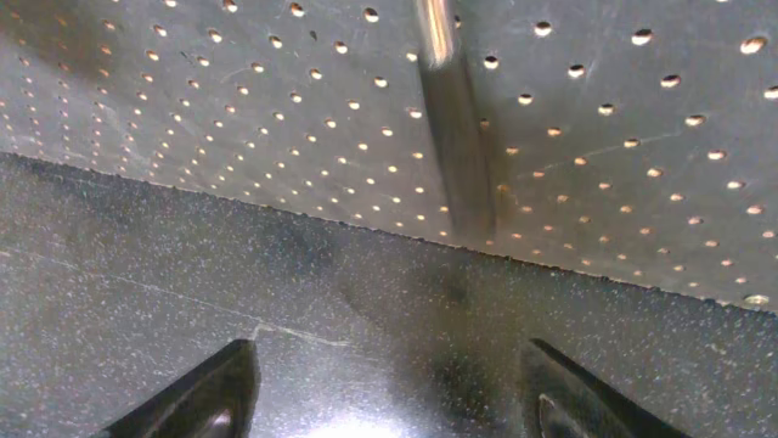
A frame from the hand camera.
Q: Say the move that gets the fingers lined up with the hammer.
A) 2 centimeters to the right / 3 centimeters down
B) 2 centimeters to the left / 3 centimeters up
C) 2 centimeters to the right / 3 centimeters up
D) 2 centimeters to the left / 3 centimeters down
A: C)
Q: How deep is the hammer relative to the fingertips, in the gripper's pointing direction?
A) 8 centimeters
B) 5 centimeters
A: A)
